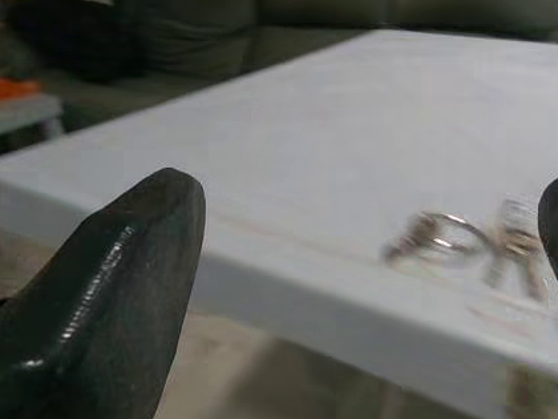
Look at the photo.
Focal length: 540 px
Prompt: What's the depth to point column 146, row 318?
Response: 76 millimeters.

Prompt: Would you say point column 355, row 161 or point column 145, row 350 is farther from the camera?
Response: Point column 355, row 161.

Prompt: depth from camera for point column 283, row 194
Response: 357 millimeters.

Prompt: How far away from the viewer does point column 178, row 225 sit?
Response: 89 millimeters.

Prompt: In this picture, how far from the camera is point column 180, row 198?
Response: 91 millimeters.

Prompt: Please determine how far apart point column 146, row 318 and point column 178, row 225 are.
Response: 18 millimeters.

